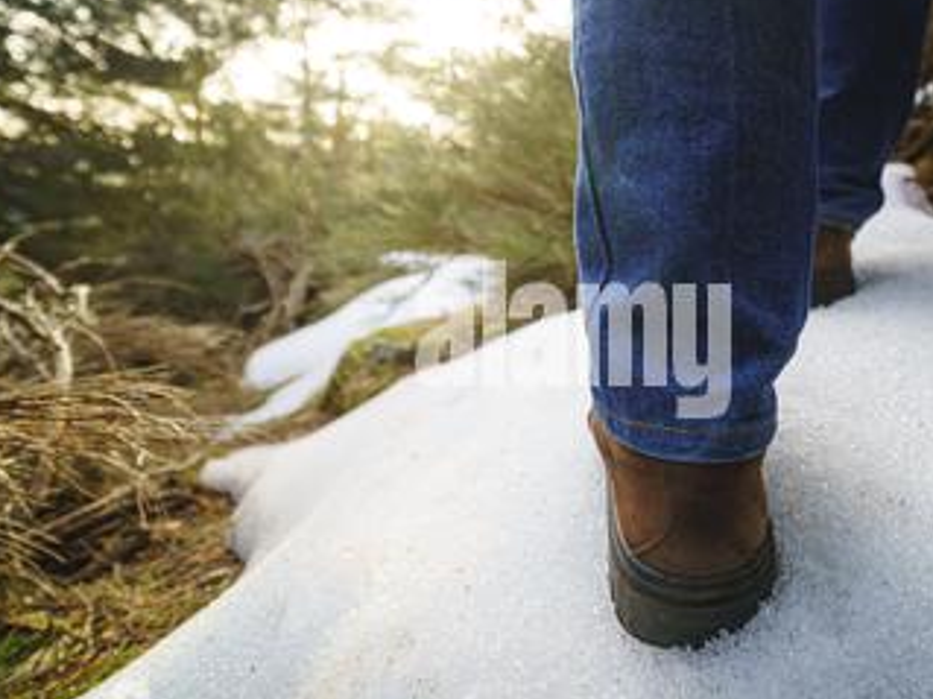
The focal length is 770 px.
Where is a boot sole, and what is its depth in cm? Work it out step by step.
Location: (685, 595)
Endpoints: (609, 586), (764, 598)
Span in pixels = √((764 - 609)² + (598 - 586)²) = 155 px
True span ≈ 7.7 cm
Distance from the camera = focal length × true span / span in pixels = 770 × 7.7 / 155 = 38.3 cm
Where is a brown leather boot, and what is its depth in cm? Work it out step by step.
Location: (685, 545)
Endpoints: (592, 416), (720, 630)
Span in pixels = √((720 - 592)² + (630 - 416)²) = 249 px
True span ≈ 12.4 cm
Distance from the camera = focal length × true span / span in pixels = 770 × 12.4 / 249 = 38.3 cm
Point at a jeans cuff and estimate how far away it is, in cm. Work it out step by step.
Location: (691, 437)
Endpoints: (606, 431), (767, 443)
Span in pixels = √((767 - 606)² + (443 - 431)²) = 161 px
True span ≈ 7.9 cm
Distance from the camera = focal length × true span / span in pixels = 770 × 7.9 / 161 = 37.8 cm
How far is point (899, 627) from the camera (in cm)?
37.5
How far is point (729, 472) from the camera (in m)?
0.383
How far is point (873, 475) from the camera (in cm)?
45.5
